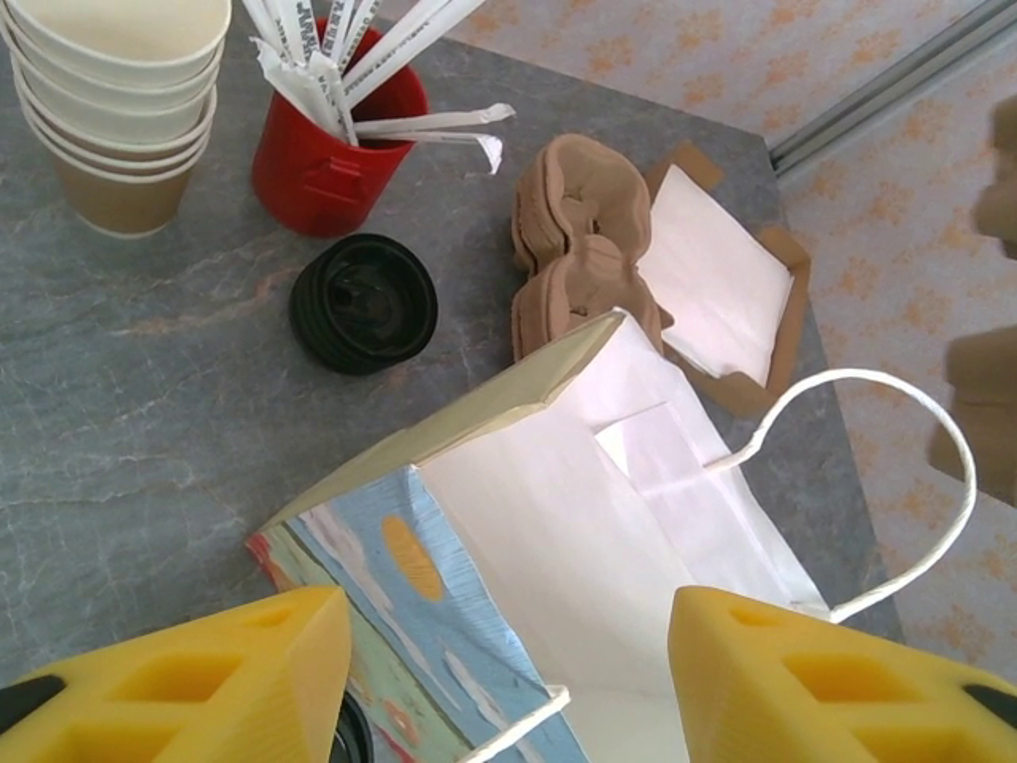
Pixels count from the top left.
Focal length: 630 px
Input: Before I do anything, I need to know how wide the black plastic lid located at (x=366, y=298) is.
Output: roughly 9.7cm
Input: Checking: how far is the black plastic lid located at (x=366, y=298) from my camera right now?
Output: roughly 42.8cm
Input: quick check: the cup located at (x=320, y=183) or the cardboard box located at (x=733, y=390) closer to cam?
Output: the cup
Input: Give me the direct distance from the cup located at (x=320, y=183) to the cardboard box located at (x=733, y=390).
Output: roughly 42.0cm
